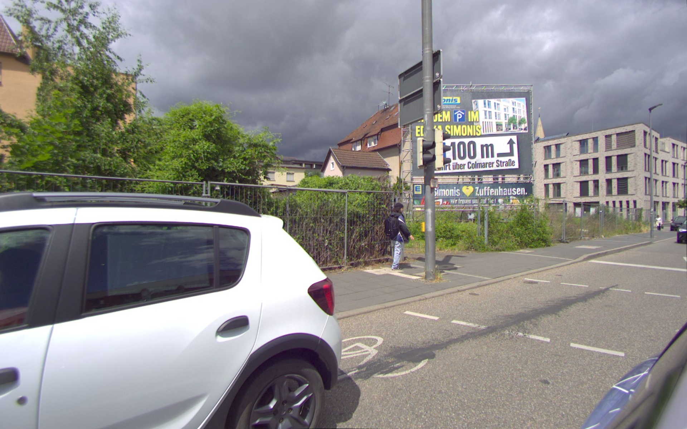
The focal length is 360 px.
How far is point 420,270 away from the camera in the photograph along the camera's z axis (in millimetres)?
8775

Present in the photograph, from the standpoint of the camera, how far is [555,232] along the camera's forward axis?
16259 millimetres

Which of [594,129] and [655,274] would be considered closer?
[655,274]

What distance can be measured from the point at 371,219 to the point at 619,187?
60596mm

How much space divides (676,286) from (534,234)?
24.0 ft

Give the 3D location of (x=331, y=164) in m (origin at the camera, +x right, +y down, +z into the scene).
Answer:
(-0.62, -3.76, 30.29)

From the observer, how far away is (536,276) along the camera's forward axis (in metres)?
8.21

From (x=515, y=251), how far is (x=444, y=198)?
513 centimetres

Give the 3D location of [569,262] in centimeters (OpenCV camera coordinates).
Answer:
(678, 149, 1043)

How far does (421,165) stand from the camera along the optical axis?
7.47m

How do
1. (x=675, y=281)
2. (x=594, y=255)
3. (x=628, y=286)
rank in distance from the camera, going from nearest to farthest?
(x=628, y=286) → (x=675, y=281) → (x=594, y=255)

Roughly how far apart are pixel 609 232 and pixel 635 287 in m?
18.9

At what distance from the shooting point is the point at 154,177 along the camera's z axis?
7450 millimetres

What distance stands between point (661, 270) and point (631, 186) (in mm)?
55921

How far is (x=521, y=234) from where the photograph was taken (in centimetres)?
1443

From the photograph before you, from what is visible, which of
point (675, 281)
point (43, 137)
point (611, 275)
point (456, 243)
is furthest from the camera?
point (456, 243)

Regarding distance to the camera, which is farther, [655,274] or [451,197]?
[451,197]

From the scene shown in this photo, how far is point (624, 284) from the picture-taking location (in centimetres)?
748

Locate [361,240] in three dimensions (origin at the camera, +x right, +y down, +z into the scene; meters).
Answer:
(0.60, 0.79, 9.54)

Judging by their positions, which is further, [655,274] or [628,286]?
[655,274]

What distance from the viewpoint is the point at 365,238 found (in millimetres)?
9468

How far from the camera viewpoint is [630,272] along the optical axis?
8872mm

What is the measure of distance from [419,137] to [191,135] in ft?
15.7
